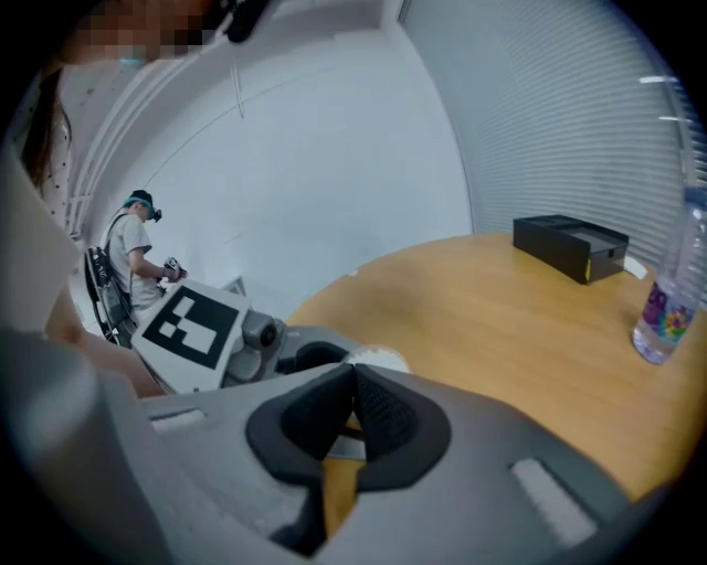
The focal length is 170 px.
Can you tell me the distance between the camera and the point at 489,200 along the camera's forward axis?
2.414 ft

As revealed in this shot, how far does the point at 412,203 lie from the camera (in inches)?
44.70

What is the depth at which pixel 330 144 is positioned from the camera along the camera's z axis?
98.8 cm

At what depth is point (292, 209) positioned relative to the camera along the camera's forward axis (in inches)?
45.96

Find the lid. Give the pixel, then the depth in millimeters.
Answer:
[382,358], 126 millimeters

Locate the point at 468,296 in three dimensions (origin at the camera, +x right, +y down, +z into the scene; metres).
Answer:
(0.204, 0.028, 0.263)

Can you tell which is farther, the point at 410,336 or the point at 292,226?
the point at 292,226

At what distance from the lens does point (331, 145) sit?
992mm

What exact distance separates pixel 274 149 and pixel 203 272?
1.356 meters

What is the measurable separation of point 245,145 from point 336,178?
0.817 m

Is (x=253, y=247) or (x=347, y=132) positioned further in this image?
(x=253, y=247)

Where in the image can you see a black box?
[572,246]

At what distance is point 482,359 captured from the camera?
155mm

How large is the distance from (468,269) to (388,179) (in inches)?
40.06

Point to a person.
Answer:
(135, 252)

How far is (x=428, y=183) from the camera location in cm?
106.7

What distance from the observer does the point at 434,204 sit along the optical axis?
3.673 feet

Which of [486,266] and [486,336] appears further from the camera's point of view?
[486,266]

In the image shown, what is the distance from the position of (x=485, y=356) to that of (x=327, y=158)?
1351 millimetres

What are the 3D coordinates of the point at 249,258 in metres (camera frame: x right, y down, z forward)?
(-0.931, -0.194, 1.316)
